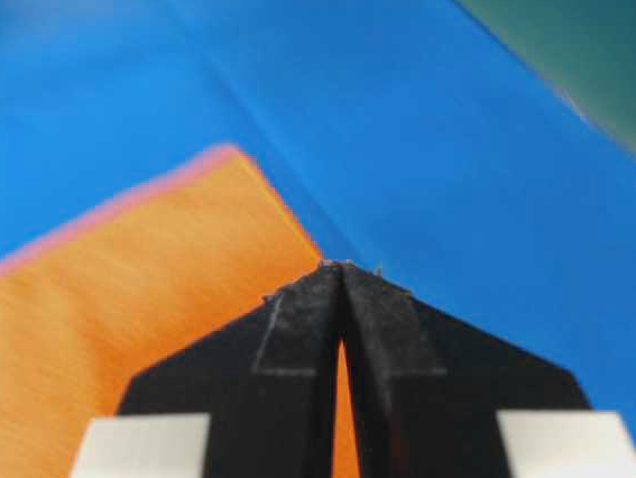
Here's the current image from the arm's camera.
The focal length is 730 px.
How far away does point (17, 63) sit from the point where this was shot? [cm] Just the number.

55.3

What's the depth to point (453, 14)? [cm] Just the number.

53.1

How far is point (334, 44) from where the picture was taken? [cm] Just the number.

52.5

